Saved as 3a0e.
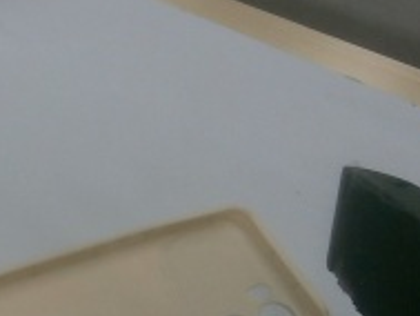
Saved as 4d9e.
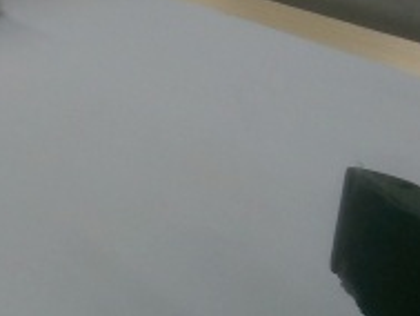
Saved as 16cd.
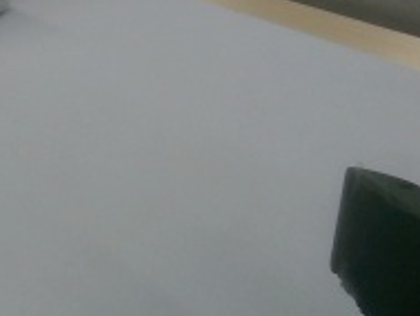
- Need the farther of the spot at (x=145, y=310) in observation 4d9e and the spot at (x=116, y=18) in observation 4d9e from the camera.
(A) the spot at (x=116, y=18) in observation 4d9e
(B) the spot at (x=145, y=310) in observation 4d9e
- A
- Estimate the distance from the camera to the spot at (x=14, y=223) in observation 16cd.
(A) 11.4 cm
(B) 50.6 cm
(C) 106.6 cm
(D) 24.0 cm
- D
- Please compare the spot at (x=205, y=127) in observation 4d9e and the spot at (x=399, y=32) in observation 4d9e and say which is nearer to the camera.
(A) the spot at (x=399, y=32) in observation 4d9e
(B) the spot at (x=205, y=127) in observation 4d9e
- B
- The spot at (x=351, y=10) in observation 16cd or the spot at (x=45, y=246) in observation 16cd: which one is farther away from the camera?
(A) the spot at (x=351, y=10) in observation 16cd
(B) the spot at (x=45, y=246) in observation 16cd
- A
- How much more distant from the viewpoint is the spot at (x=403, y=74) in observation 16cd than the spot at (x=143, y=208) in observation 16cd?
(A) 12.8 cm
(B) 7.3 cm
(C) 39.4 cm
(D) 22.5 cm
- A
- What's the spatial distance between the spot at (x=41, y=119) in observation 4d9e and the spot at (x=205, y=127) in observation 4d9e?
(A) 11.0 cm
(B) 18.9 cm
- A
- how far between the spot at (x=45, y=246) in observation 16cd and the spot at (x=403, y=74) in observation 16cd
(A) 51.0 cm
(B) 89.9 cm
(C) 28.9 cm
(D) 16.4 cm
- C
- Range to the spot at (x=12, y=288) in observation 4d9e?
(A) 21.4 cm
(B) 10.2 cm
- A
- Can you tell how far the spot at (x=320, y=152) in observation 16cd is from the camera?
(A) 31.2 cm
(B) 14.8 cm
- A
